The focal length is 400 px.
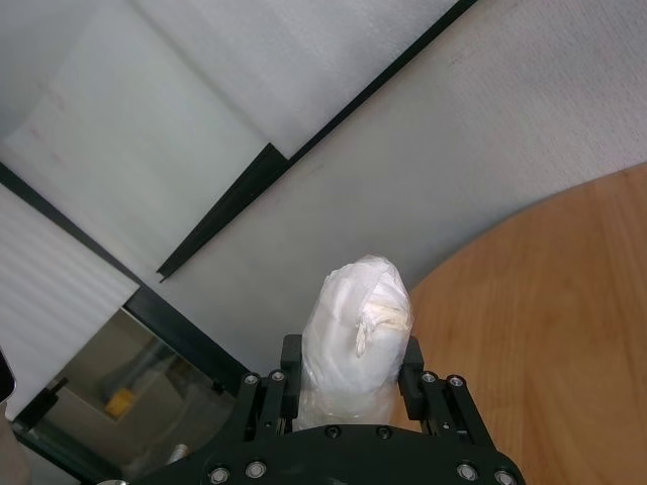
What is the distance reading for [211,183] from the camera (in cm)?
93.1

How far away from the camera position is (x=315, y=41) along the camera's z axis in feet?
1.595

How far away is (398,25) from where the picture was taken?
420mm

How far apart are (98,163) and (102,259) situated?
0.938m

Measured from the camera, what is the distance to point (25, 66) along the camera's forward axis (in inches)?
39.95

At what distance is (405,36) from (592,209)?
0.270m

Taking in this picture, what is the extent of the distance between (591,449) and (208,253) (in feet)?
3.869

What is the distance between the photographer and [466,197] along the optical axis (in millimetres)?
570

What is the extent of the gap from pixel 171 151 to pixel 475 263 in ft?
2.379

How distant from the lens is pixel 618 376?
275mm

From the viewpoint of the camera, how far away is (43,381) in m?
1.868

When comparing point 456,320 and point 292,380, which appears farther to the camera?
point 456,320

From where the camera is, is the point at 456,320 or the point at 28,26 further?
the point at 28,26

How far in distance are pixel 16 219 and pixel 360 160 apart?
1.939 metres

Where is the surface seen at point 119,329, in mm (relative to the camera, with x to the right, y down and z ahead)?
(-1144, 478, 2226)

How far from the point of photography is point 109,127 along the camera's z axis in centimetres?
100.5

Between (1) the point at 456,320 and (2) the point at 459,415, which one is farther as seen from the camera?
(1) the point at 456,320

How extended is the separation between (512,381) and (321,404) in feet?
0.839

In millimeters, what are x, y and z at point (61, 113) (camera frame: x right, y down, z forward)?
(-734, -367, 1105)

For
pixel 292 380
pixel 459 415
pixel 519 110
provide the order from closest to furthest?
pixel 459 415
pixel 292 380
pixel 519 110

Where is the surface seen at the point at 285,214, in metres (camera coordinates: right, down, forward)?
(-0.082, -0.065, 0.864)

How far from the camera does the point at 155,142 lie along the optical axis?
3.073 ft

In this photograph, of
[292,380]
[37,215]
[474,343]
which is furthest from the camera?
[37,215]
